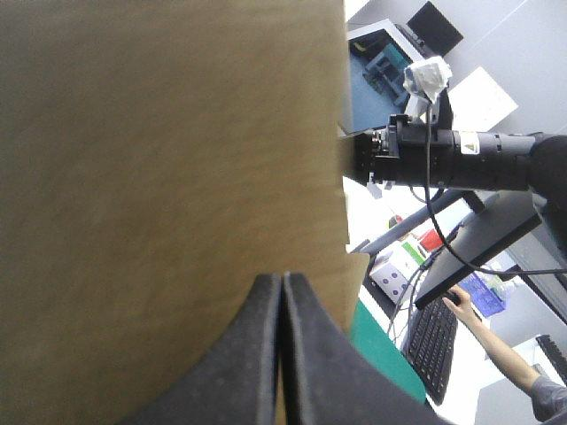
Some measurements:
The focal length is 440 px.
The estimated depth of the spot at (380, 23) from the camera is 3340 millimeters.
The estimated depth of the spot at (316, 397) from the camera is 65 millimeters.
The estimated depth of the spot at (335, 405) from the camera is 62 millimeters.
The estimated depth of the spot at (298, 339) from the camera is 84 millimeters.
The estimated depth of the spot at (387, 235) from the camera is 1076 millimeters.
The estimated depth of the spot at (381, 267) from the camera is 998 millimeters.
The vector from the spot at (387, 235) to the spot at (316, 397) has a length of 1047 millimeters.
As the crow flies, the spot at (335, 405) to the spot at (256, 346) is 22 millimeters.
